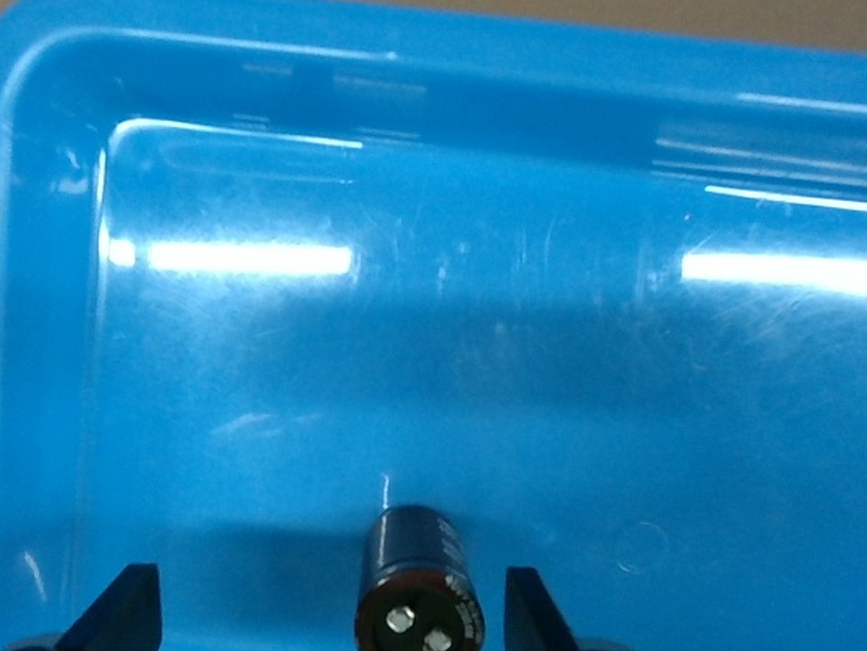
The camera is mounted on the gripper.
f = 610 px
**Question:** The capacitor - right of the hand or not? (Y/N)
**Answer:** Y

